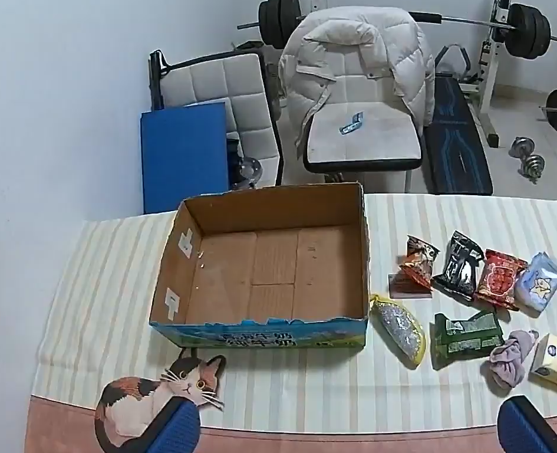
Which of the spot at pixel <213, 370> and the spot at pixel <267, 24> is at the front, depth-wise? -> spot at pixel <213, 370>
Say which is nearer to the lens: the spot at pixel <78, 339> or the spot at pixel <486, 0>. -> spot at pixel <78, 339>
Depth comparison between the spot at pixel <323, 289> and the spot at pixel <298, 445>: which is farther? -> spot at pixel <323, 289>
